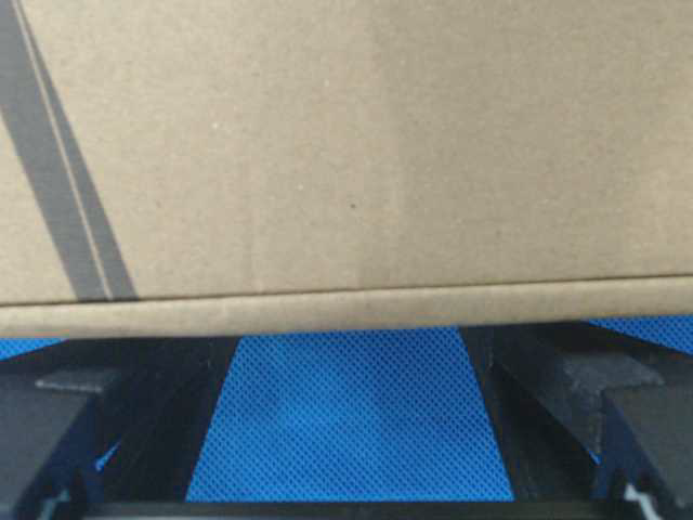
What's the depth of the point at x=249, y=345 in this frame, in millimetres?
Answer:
176 mm
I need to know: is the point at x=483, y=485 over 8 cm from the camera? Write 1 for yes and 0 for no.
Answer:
1
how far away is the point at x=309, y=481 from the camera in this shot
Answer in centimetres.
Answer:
17.6 cm
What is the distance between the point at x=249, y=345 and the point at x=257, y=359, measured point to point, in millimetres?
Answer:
4 mm
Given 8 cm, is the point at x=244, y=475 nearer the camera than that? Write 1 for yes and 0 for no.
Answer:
0
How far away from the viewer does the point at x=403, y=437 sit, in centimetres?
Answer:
17.6 cm
